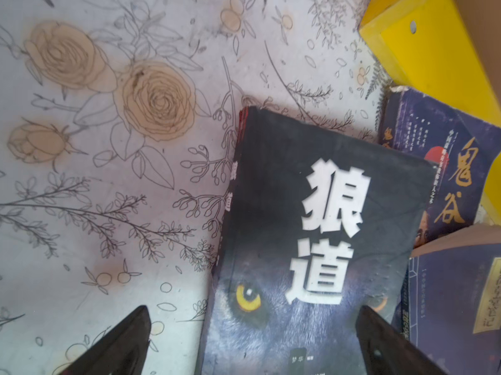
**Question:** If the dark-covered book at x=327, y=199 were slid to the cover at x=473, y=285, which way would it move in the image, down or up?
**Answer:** Down.

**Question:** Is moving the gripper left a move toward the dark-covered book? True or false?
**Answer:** False.

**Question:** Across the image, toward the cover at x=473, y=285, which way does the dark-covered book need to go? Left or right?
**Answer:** Right.

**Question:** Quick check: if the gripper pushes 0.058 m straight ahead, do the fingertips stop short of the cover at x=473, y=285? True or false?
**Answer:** True.

